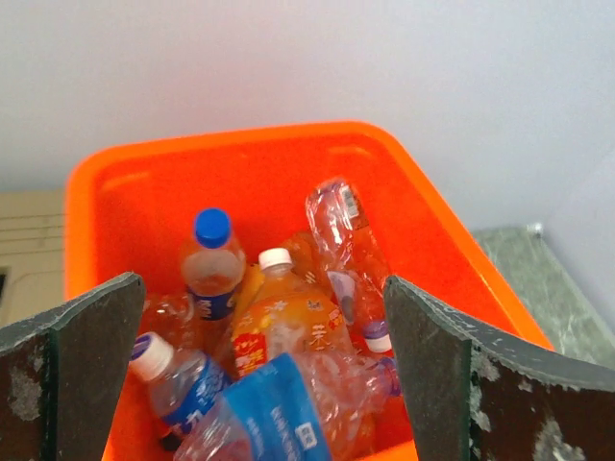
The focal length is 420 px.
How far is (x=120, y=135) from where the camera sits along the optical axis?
51.9 centimetres

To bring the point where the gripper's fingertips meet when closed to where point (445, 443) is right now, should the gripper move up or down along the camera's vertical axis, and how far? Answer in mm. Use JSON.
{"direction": "down", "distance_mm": 30}

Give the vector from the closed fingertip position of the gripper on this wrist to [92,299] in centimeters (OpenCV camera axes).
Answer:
(-4.2, 0.0, -4.0)

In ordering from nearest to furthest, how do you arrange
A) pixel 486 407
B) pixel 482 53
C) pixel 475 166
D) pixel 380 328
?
pixel 486 407 → pixel 380 328 → pixel 482 53 → pixel 475 166

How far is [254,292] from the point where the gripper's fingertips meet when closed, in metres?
0.257

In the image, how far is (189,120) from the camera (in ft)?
1.742

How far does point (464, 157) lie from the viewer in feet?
2.370

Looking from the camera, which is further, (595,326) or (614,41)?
(595,326)

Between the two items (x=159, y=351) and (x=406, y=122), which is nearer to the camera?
(x=159, y=351)

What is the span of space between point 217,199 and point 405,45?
0.317 metres

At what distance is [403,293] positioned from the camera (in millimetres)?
130

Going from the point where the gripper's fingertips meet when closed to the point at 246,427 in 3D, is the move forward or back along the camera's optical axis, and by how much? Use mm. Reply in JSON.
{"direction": "forward", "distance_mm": 119}

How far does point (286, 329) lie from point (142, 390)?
13.0 cm

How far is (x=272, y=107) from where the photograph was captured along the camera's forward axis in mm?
549

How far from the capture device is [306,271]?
0.442 m

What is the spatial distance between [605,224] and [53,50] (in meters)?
0.943

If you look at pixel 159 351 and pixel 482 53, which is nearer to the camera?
pixel 159 351

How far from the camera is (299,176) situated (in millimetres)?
428

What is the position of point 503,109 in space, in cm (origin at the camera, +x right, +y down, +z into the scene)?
(30.0, -18.6, 65.9)

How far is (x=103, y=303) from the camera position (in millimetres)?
111

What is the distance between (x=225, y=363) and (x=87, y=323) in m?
0.302

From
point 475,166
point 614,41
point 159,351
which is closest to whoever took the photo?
point 159,351

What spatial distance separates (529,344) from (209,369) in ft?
0.930

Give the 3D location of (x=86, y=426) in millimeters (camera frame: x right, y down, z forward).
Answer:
(-57, 50, 101)

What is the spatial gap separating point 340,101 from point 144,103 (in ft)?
0.842

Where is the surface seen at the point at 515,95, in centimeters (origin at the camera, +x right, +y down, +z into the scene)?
(31.1, -20.3, 64.2)

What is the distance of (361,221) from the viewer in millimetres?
453
